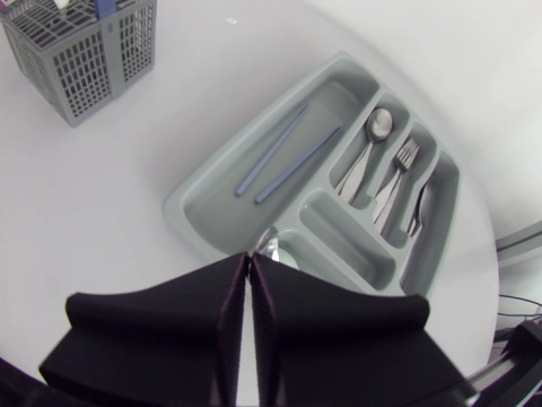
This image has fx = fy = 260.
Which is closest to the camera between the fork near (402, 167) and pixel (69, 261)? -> pixel (69, 261)
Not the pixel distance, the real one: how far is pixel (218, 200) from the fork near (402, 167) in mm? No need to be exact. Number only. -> 280
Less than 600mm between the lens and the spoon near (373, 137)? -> yes
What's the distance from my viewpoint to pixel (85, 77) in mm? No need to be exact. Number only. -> 185
